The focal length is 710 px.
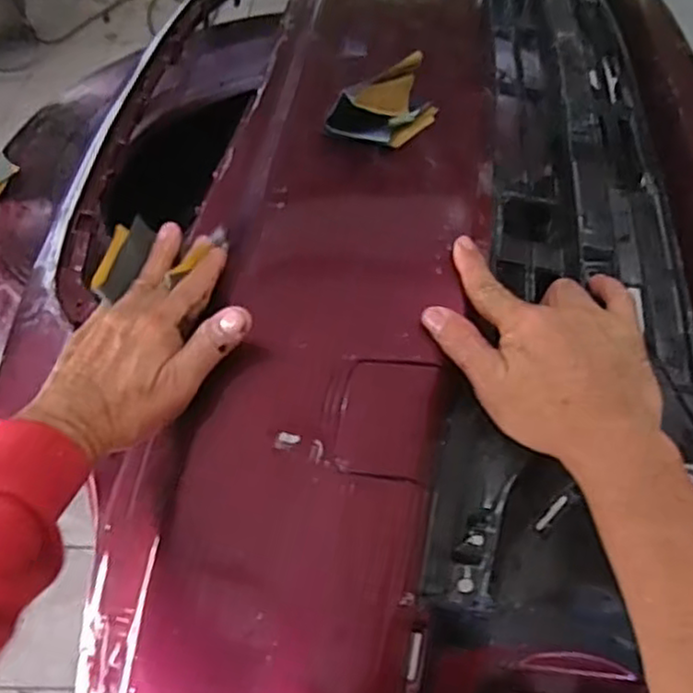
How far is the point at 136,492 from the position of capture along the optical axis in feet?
1.540

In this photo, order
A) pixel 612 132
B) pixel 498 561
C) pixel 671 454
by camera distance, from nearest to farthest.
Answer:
pixel 671 454 < pixel 498 561 < pixel 612 132

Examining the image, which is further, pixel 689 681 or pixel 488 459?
pixel 488 459

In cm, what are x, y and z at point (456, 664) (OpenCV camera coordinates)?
(6.9, 20.0, 44.7)

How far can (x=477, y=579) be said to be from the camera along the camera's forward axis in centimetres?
41.6

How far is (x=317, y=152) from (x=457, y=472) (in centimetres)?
27.2

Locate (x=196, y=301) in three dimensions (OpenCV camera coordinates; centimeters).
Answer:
(-9.9, -3.0, 47.2)

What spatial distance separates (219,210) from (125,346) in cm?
16.3

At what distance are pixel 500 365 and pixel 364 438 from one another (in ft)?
0.305

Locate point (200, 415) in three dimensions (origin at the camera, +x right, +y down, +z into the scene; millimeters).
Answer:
(-95, 45, 464)

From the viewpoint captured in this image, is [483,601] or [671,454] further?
[483,601]

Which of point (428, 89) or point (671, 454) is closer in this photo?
point (671, 454)

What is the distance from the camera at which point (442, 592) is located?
414 mm

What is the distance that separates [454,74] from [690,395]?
328 millimetres

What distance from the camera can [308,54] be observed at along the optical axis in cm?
63.6

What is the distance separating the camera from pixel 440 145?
55.2 cm

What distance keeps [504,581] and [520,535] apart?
0.091 ft

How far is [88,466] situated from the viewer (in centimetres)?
40.7

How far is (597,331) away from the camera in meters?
0.419

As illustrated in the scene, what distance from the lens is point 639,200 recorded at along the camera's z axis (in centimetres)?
57.1

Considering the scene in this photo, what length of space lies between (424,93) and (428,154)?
81 millimetres

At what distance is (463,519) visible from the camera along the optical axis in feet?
1.385

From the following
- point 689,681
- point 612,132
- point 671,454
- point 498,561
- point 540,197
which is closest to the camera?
point 689,681
